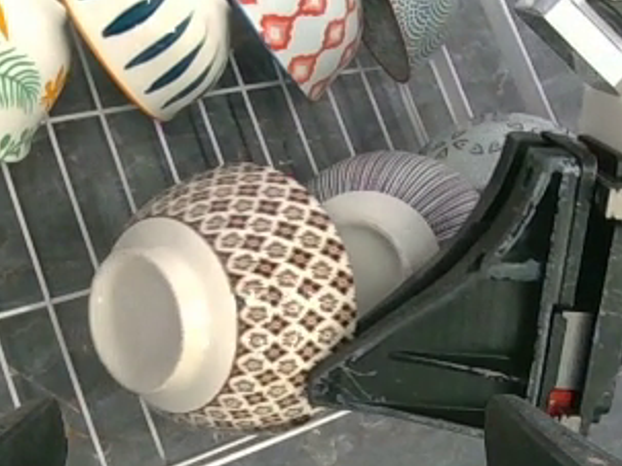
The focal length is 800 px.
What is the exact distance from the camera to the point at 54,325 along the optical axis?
0.386 metres

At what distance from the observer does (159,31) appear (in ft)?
1.078

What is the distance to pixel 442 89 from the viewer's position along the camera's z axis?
21.99 inches

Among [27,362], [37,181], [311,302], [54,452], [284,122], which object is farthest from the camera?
[284,122]

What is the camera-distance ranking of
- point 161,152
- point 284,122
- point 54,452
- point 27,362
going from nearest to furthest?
1. point 54,452
2. point 27,362
3. point 161,152
4. point 284,122

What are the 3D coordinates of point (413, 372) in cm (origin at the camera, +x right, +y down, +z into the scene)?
(3.7, 5.1, 28.7)

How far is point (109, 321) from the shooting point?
11.77 inches

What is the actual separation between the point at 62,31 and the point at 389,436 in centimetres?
27.3

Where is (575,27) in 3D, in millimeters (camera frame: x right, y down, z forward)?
(79, -61, 248)

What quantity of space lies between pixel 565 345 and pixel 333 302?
83mm

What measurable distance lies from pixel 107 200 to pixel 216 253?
16.0cm

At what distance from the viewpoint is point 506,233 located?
0.869ft

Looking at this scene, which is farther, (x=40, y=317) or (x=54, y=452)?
(x=40, y=317)

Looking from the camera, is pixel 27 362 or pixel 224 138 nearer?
pixel 27 362

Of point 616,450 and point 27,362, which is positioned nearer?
point 27,362

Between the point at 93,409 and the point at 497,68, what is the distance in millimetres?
378

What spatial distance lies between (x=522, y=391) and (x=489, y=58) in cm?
36.5

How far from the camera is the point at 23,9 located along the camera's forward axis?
11.75 inches

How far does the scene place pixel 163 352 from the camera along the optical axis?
282 mm

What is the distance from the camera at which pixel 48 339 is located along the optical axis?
383 millimetres

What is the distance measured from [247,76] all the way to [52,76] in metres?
0.185

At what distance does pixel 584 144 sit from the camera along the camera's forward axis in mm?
278

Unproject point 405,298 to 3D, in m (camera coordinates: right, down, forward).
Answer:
(0.035, 0.025, 0.300)
